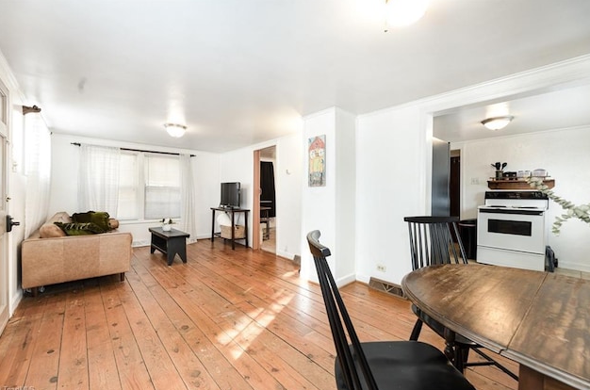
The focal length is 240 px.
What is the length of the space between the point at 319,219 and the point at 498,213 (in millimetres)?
2974

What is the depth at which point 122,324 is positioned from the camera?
2.17 m

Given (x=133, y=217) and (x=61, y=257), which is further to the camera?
(x=133, y=217)

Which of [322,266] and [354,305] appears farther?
[354,305]

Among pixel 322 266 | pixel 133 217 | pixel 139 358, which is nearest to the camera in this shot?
pixel 322 266

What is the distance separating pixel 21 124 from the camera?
2.56 metres

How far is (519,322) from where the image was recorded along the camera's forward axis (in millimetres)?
783

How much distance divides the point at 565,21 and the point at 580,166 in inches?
143

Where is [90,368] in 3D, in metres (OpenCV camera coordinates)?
(-1.36, 1.16, 1.61)

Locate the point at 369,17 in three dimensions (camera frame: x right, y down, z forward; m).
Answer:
(0.46, -1.08, 1.47)

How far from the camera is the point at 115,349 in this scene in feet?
5.93

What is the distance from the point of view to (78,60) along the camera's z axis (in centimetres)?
198

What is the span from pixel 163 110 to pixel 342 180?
2.51 m

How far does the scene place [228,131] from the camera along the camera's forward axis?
4.18m

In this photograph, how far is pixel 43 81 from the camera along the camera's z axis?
235 cm

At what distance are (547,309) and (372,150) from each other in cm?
250

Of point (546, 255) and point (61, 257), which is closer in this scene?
point (61, 257)

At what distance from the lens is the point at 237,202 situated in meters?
5.35

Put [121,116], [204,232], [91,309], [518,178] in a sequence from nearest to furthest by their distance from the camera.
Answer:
1. [91,309]
2. [121,116]
3. [518,178]
4. [204,232]

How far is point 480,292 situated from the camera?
1.03 meters

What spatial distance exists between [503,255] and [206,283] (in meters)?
4.45

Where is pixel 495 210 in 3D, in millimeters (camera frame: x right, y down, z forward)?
(3202, 248, 3848)

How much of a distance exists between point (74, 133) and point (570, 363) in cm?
629
